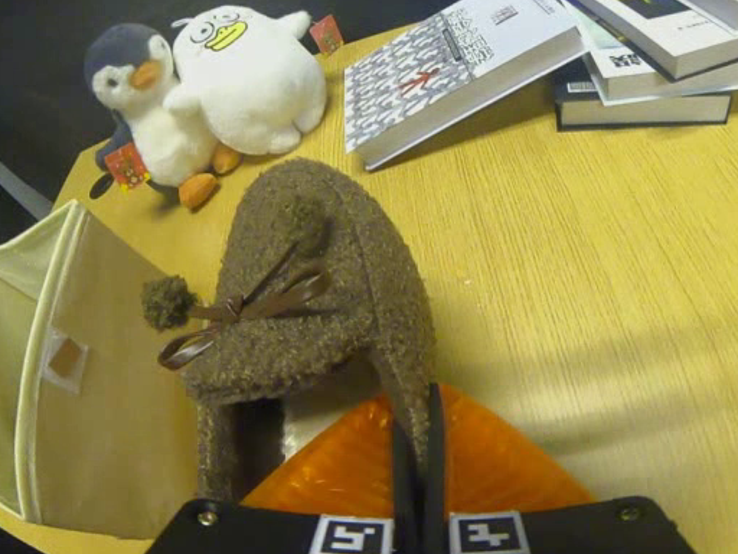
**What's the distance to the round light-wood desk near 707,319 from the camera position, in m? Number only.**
0.256

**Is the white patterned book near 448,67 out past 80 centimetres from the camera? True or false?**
False

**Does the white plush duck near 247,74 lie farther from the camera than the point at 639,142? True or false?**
True

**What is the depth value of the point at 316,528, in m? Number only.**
0.077

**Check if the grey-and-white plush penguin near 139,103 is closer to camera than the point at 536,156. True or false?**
False

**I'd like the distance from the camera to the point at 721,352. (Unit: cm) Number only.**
24.2

